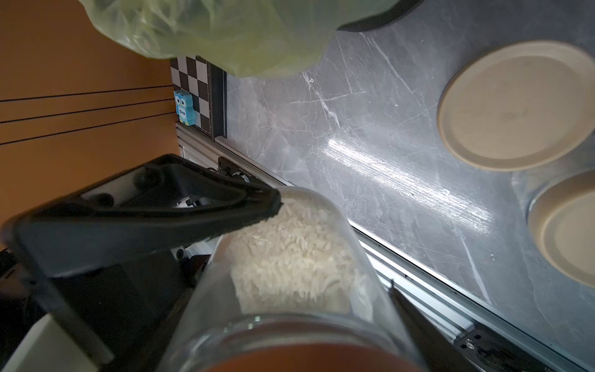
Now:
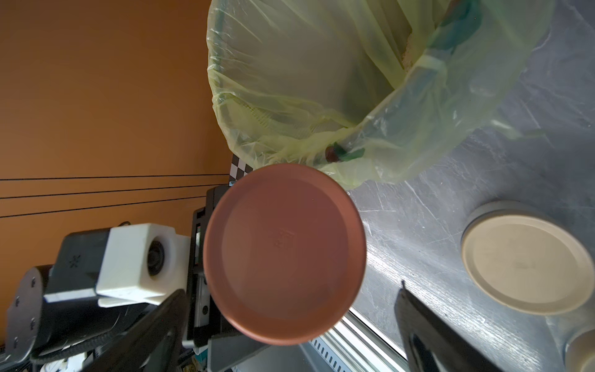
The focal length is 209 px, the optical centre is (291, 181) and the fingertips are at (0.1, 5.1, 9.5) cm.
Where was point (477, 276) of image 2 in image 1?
[453, 142]
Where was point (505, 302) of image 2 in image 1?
[480, 164]
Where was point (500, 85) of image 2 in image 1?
out of view
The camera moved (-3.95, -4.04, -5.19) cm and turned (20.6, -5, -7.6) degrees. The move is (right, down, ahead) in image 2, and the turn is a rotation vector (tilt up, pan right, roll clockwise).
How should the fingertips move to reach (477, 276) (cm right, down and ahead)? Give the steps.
Same point in image 1: (453, 142)
Lens distortion: small, but non-square pixels can throw off triangulation
Depth ≈ 20.5 cm
Right of the camera ≈ 18.3 cm
Down from the camera ≈ 8.7 cm
Offset = (right, down, depth) - fingertips = (18.3, 8.7, 20.5) - (0.1, 5.1, 9.5) = (18.2, 3.6, 11.0) cm
Is that point where the fingertips would close? no
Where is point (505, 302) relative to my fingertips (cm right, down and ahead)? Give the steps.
Same point in image 1: (480, 164)
Lens distortion: small, but non-square pixels can throw off triangulation
Depth ≈ 19.1 cm
Right of the camera ≈ 19.7 cm
Down from the camera ≈ 10.3 cm
Offset = (right, down, depth) - fingertips = (19.7, 10.3, 19.1) - (0.1, 5.1, 9.5) = (19.6, 5.2, 9.6) cm
Is that point where the fingertips would close? no
